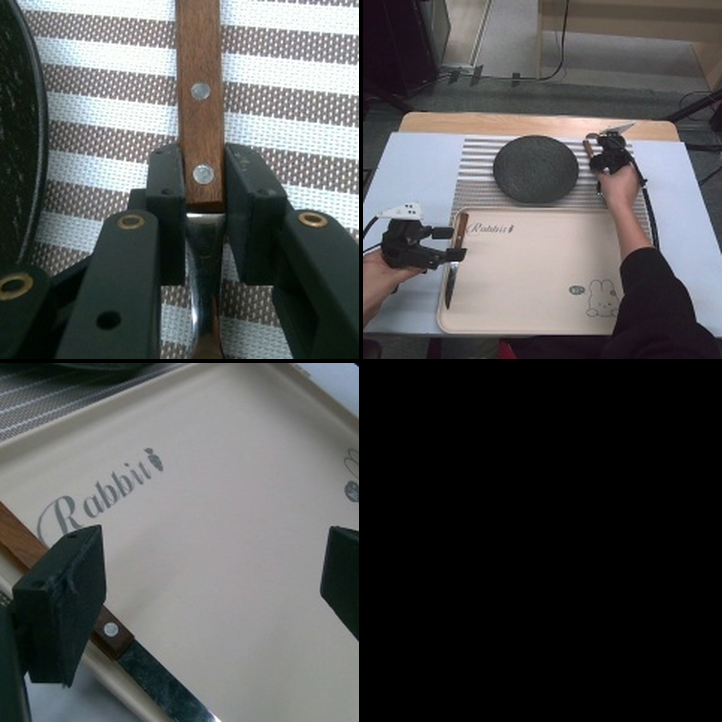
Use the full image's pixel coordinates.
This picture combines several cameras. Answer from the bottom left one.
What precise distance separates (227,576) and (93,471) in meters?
0.10

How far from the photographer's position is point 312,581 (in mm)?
214

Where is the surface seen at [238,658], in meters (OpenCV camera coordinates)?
(0.030, 0.059, 0.165)

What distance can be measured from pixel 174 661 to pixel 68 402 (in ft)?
0.59

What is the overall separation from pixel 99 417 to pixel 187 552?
0.351ft

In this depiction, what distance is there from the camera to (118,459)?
0.674ft

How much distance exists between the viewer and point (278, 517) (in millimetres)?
236

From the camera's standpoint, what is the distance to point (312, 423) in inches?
13.22

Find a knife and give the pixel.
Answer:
(32,555)

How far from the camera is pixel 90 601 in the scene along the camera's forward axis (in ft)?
0.29

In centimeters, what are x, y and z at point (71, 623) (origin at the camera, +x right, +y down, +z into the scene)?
(-2.5, 1.9, 7.4)

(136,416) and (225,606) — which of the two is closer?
(225,606)

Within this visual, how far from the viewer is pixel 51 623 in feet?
0.22

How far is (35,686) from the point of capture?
0.419 feet

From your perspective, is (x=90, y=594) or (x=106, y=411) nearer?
(x=90, y=594)

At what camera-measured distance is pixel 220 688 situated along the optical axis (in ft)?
0.50

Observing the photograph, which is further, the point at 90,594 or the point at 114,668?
the point at 114,668

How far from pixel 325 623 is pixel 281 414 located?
0.22 metres
